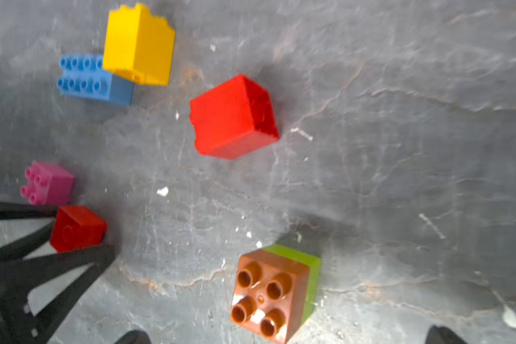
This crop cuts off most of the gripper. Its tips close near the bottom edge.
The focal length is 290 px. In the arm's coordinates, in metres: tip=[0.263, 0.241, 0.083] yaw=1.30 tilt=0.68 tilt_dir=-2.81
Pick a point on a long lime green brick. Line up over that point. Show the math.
Long lime green brick: pixel (295, 256)
Where the gripper would land: (346, 285)
Gap right in the picture ~ -0.025 m
Gap up in the picture ~ 0.015 m
Picture right, in the arm's axes = (cos(yaw), sin(yaw)) = (cos(1.30), sin(1.30)) = (0.267, 0.964)
Picture up, in the arm's axes = (-sin(yaw), cos(yaw)) = (-0.964, 0.267)
Move = gap right * picture right + gap up * picture up = -0.025 * (0.267, 0.964) + 0.015 * (-0.964, 0.267) = (-0.021, -0.020) m
New position = tip + move = (0.263, 0.241) + (-0.021, -0.020) = (0.242, 0.221) m
Distance to move = sqrt((-0.021)**2 + (-0.020)**2) = 0.029 m
Lined up already (within 0.02 m)? 0.029 >= 0.02, so no
